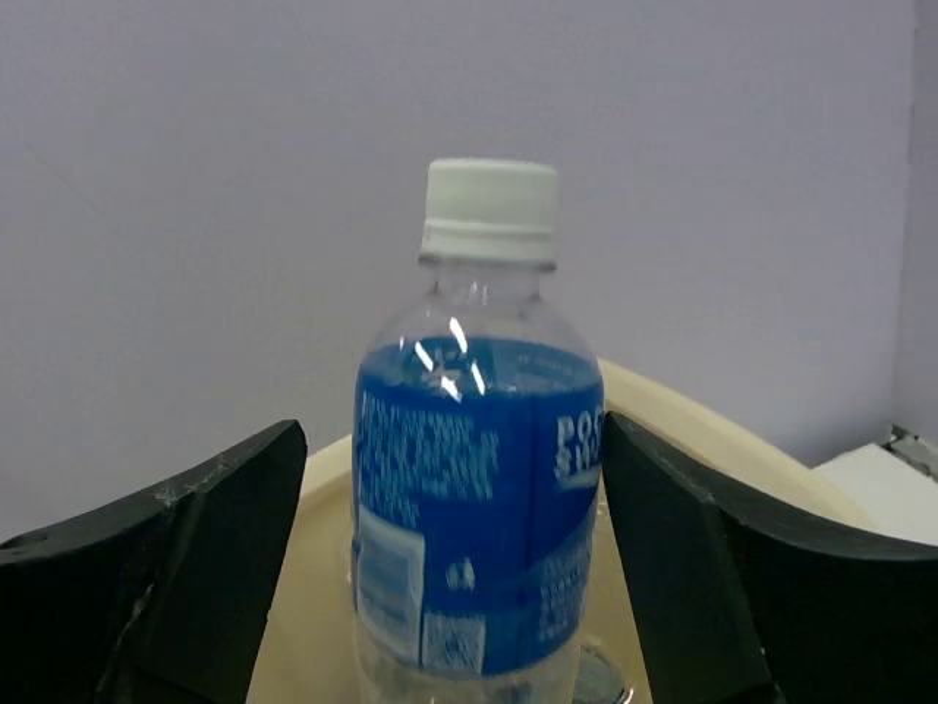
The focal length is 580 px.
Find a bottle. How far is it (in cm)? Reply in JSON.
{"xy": [477, 484], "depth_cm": 11.4}
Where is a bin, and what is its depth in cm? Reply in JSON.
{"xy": [704, 429], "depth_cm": 23.8}
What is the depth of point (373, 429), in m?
0.122
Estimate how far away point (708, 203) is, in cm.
43.2
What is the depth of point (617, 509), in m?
0.134
